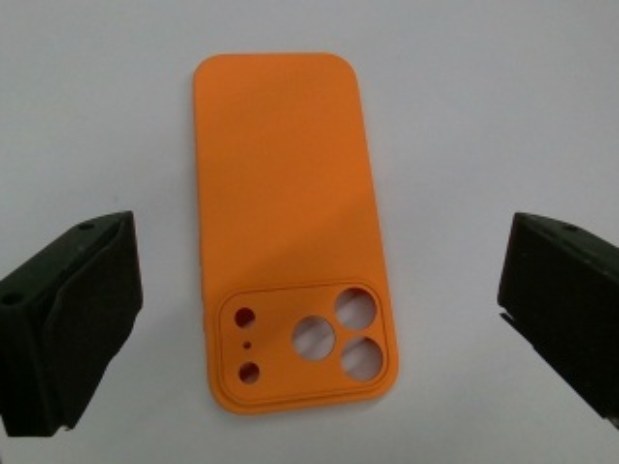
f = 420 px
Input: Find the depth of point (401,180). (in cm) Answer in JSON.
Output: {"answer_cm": 20.0}
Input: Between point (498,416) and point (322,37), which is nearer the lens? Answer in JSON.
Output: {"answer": "point (498,416)"}
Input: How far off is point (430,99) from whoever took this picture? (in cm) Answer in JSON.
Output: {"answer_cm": 21.3}
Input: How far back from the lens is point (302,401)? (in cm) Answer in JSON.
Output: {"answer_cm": 15.9}
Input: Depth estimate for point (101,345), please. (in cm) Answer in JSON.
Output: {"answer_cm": 7.2}
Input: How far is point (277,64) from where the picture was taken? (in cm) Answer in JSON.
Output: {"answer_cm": 19.1}
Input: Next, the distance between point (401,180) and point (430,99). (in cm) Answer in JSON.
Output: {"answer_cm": 4.8}
